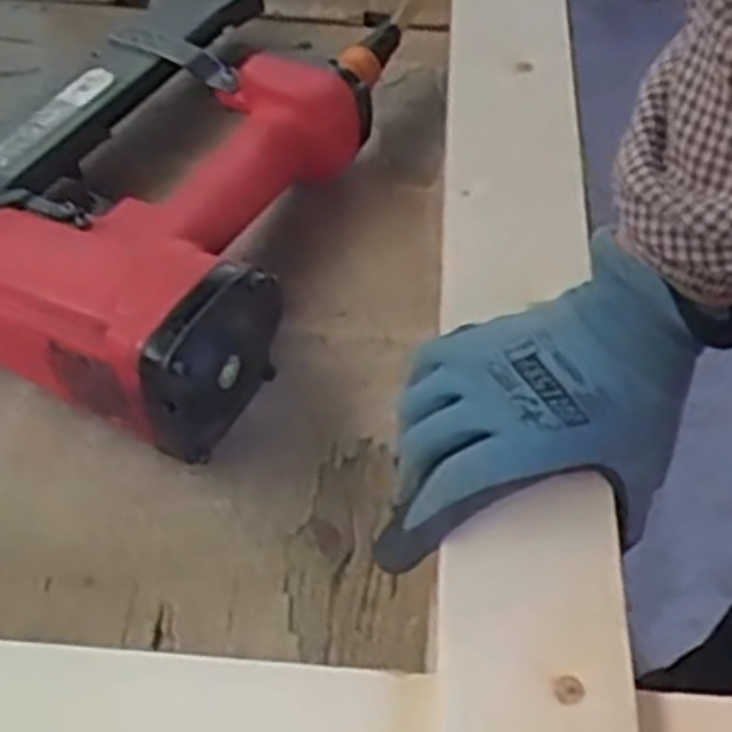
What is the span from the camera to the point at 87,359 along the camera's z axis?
0.45m

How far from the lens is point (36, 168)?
1.868 ft

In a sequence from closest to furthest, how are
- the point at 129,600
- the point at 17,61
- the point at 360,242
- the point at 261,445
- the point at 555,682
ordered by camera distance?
the point at 555,682 < the point at 129,600 < the point at 261,445 < the point at 360,242 < the point at 17,61

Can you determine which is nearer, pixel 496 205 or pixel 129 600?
pixel 129 600

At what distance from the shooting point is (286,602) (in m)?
0.44

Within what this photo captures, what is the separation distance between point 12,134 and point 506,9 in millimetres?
307

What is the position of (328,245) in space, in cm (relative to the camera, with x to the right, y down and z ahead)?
(-2.0, -6.6, 57.8)

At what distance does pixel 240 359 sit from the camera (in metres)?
0.47

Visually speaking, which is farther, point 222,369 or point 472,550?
point 222,369

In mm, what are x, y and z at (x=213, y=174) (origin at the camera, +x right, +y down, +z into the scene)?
(-81, -102, 560)

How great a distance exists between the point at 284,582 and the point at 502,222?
0.22 m

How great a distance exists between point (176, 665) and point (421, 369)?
0.518 feet

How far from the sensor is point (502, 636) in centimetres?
37.9

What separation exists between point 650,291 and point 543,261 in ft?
0.50

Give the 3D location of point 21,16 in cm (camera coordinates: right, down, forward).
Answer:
(-23.2, -23.5, 71.2)

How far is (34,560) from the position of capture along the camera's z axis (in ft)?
1.47

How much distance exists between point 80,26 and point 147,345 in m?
0.36

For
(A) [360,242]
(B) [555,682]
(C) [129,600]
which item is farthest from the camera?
(A) [360,242]

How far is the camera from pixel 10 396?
0.51 metres

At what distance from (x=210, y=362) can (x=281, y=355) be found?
86 millimetres

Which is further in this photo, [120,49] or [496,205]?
[120,49]

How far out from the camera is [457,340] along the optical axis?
44.2 centimetres

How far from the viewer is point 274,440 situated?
49.5 cm
